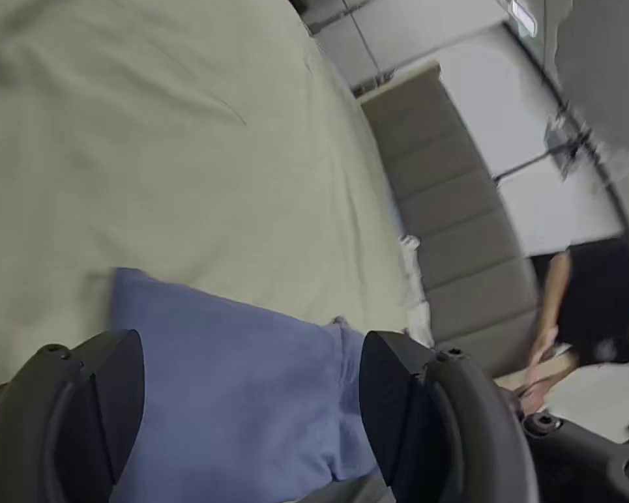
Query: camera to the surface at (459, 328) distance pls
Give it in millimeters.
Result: 1079 mm
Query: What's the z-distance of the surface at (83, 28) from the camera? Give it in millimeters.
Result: 151 mm
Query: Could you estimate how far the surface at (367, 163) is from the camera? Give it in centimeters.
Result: 84.7 cm
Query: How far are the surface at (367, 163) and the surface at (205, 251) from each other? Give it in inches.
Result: 27.3 in
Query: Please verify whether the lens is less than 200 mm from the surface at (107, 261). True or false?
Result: true
